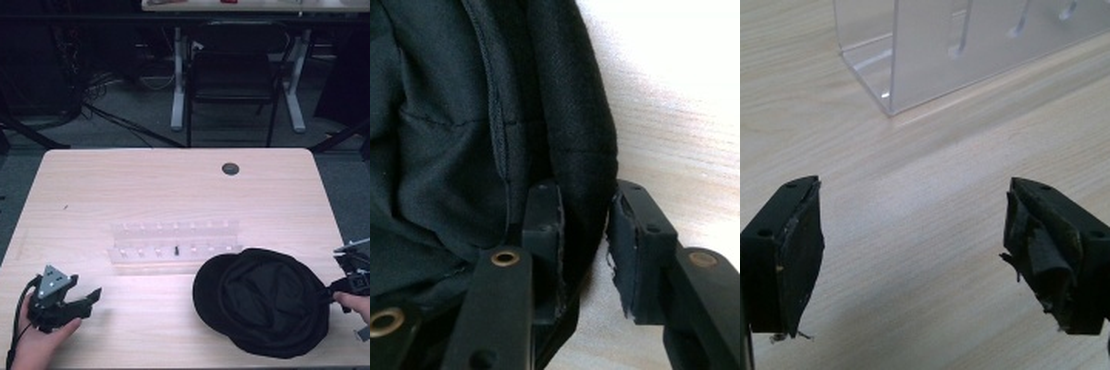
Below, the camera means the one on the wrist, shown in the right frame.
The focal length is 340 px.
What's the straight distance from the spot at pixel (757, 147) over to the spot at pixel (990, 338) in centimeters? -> 14.1 centimeters
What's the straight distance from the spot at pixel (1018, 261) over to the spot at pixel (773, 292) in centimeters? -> 6.8 centimeters
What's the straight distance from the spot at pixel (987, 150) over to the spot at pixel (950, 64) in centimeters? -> 5.1 centimeters
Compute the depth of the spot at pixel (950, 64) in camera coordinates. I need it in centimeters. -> 18.5 centimeters
